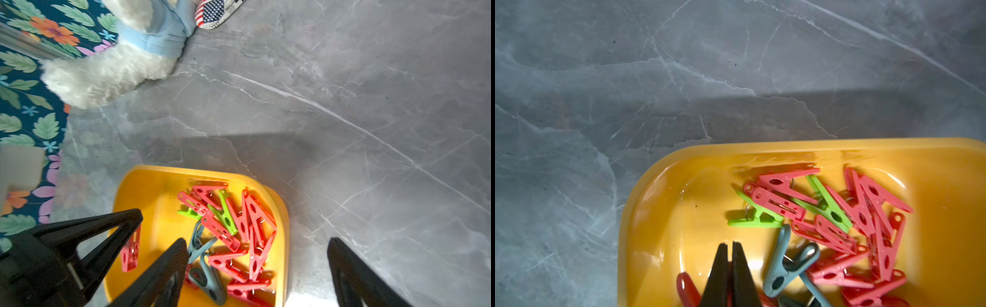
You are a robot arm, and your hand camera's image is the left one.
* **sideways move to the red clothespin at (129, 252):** Left 13.8 cm
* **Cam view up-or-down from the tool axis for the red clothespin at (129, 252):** Down
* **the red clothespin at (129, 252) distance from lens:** 19.1 cm
